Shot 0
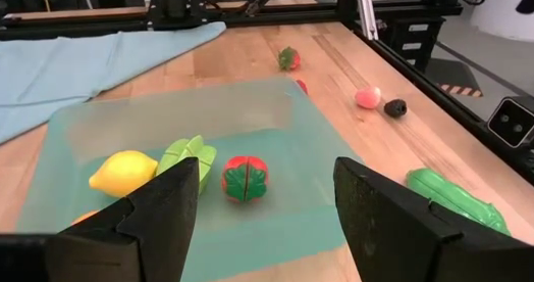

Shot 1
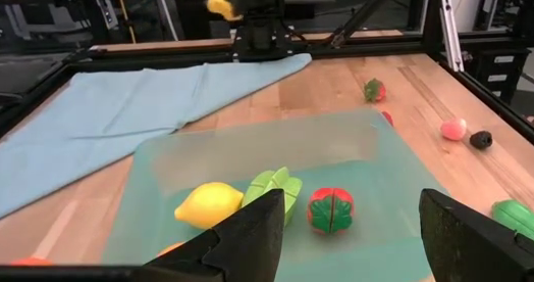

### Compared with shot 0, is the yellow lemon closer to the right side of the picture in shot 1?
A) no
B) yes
B

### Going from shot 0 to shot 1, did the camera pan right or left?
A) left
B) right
A

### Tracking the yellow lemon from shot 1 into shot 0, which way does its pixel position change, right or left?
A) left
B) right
A

